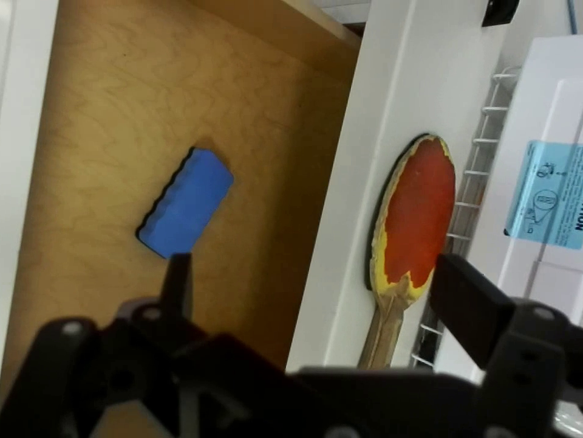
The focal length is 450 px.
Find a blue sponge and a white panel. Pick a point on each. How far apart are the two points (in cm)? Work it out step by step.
Blue sponge: pixel (187, 204), depth ≈ 41.7 cm
White panel: pixel (515, 258), depth ≈ 43.2 cm
Gap in the image plane ≈ 32.1 cm
Depth gap = 43.2 - 41.7 = 1.5 cm
Distance = √(gap in the image plane² + depth gap²) = √(32.1² + 1.5²) = 32.1 cm
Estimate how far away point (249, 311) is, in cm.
55.4
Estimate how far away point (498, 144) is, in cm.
45.9
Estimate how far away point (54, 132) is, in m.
0.343
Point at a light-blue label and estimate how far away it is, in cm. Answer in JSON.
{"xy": [556, 194], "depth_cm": 41.6}
